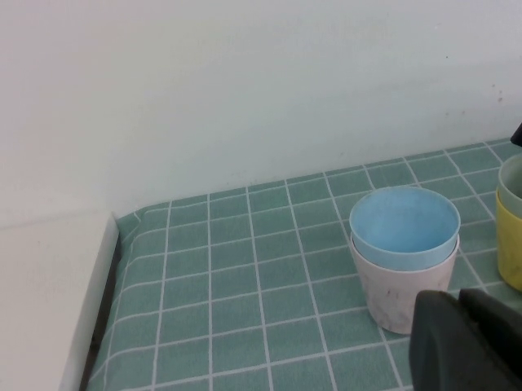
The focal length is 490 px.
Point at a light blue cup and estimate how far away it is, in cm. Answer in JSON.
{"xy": [404, 227], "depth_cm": 41.5}
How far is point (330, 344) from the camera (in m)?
0.43
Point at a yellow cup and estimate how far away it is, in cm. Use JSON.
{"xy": [508, 223], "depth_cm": 40.4}
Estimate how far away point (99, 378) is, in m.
0.45
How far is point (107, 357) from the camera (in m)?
0.47
